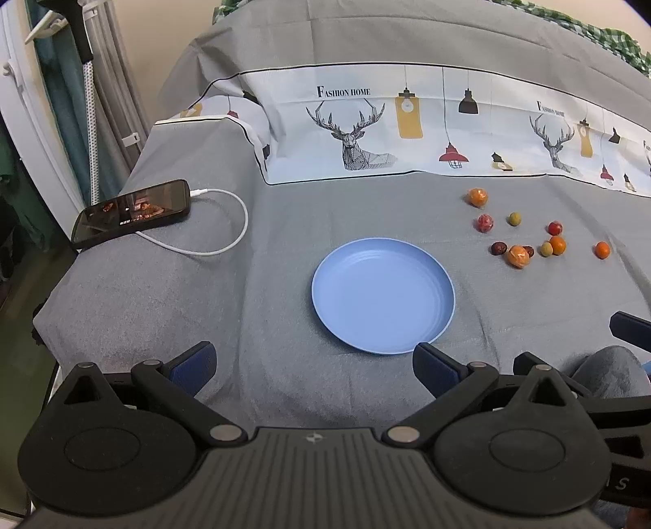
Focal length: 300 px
Estimate the real-world distance between point (106, 356) and point (238, 40). In centimetres, please. Number only.
70.1

Depth to point (106, 356), please. In centimetres, please. Number only.
21.3

How much further away from here is point (238, 40) than point (549, 244) in centimetres? Number only.
10.4

How far away from the viewer does point (95, 134) sit in centimetres? Number only.
53.2

Is it the case that point (296, 213) is closer to the camera than point (144, 238)?
No

